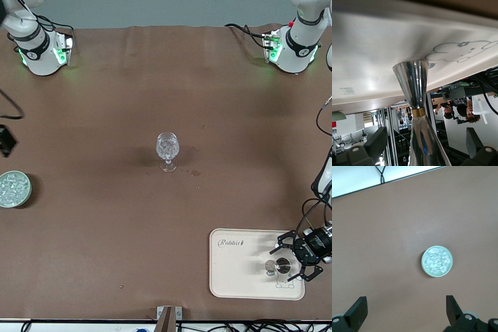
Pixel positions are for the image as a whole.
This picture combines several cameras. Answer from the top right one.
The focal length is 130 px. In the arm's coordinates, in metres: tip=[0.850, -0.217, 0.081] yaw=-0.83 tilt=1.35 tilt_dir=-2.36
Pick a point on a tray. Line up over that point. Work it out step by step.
Tray: pixel (365, 62)
Going straight down, the gripper lands at: (414, 70)
Gap right in the picture ≈ -0.034 m
Gap up in the picture ≈ 0.059 m
Picture right, in the arm's axes = (cos(yaw), sin(yaw)) = (cos(-0.83), sin(-0.83)) = (0.675, -0.738)
Picture up, in the arm's axes = (-sin(yaw), cos(yaw)) = (0.738, 0.675)
Move = gap right * picture right + gap up * picture up = -0.034 * (0.675, -0.738) + 0.059 * (0.738, 0.675) = (0.021, 0.065) m
Target = tip + move = (0.850, -0.217) + (0.021, 0.065) = (0.871, -0.152) m
Distance to move = sqrt(0.021^2 + 0.065^2) = 0.068 m
Already lined up (within 0.02 m)? 0.068 >= 0.02, so no
